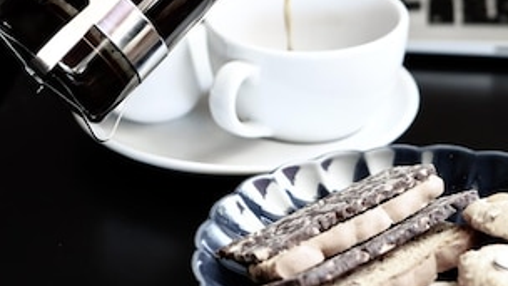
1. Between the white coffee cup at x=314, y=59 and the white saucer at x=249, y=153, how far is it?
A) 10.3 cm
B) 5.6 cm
B
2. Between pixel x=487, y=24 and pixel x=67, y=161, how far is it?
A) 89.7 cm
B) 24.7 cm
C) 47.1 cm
B
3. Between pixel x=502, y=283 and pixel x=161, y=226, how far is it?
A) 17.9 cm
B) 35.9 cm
A
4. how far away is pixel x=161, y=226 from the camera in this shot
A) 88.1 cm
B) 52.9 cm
A
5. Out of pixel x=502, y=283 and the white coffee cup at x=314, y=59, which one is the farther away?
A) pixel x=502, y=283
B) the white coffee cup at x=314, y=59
B
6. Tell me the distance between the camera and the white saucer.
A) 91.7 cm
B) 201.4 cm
A
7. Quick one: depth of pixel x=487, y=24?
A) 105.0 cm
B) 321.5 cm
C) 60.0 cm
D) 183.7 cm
A
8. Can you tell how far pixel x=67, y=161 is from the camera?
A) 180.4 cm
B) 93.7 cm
B
